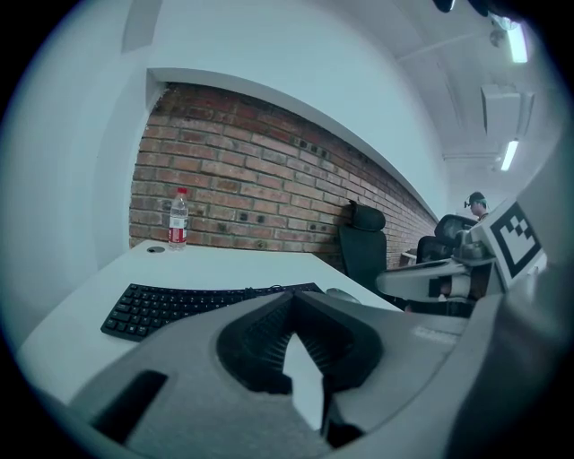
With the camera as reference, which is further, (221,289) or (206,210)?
(206,210)

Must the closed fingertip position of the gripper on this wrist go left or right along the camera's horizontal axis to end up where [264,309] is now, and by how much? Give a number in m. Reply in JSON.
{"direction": "left", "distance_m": 0.024}

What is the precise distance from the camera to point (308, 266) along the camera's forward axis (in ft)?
1.818

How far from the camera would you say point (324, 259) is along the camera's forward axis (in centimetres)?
81.0

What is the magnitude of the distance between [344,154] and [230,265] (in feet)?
2.786

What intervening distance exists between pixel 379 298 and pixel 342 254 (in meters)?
0.285

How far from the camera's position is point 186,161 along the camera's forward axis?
0.431 m

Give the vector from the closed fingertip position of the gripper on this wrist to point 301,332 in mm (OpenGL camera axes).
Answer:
(2, -31, 15)

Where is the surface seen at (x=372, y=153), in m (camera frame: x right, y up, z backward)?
(0.513, 0.468, -0.702)

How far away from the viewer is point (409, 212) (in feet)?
4.181

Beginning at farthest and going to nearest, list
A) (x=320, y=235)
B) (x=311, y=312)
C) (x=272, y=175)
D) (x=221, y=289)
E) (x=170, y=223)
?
(x=320, y=235) > (x=272, y=175) > (x=170, y=223) > (x=221, y=289) > (x=311, y=312)

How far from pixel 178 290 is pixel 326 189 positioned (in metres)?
0.748

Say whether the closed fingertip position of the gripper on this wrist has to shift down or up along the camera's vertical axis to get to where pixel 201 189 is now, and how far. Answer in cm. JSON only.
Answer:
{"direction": "up", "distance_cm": 21.2}

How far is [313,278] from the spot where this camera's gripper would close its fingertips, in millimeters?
374

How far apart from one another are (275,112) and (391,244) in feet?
4.767

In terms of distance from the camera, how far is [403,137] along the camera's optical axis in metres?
0.790

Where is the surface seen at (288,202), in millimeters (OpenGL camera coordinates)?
(-8, 130, -646)

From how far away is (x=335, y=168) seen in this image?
729mm

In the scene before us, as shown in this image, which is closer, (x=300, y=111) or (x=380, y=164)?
(x=300, y=111)

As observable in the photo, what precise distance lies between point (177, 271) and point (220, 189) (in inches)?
13.78

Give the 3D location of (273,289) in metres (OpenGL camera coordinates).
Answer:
(-0.037, -0.141, -0.300)

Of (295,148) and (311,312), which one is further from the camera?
(295,148)

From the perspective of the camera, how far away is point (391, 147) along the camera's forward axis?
720mm

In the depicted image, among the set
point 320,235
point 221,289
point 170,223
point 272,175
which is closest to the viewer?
point 221,289

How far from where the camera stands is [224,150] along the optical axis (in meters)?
0.485

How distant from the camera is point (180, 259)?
363 mm

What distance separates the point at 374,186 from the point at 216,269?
1.106m
